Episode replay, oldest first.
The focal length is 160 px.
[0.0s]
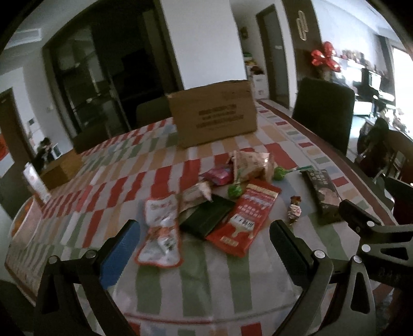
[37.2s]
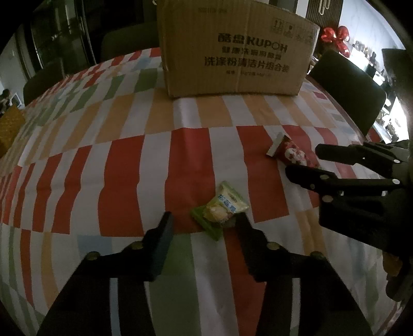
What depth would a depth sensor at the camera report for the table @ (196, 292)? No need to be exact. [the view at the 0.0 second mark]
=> 162 mm
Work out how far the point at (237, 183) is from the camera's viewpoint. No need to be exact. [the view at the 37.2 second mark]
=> 144 mm
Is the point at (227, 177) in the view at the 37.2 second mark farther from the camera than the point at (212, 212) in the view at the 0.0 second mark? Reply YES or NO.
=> NO
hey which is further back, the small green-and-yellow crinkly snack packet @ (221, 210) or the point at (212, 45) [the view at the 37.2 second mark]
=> the point at (212, 45)
